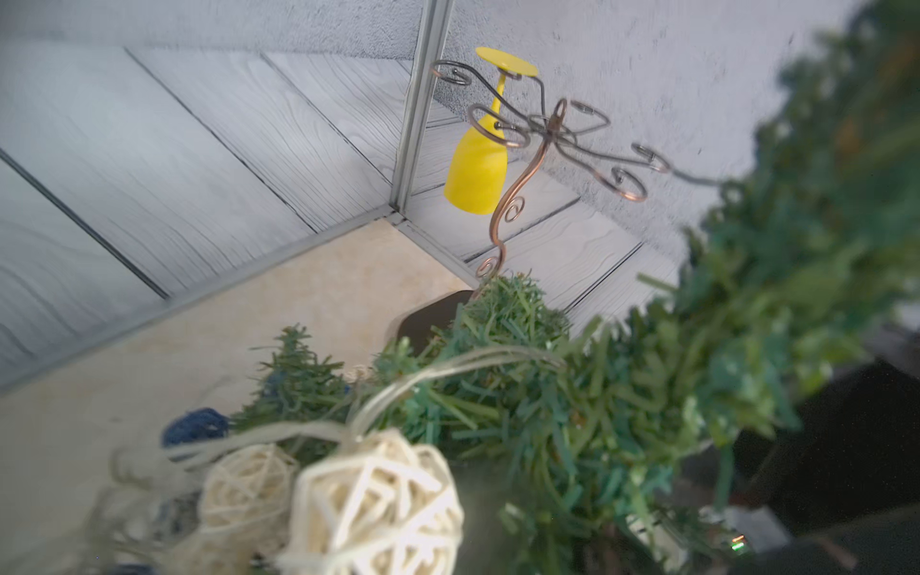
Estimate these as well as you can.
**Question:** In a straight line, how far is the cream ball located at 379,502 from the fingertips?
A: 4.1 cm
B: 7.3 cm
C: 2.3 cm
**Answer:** A

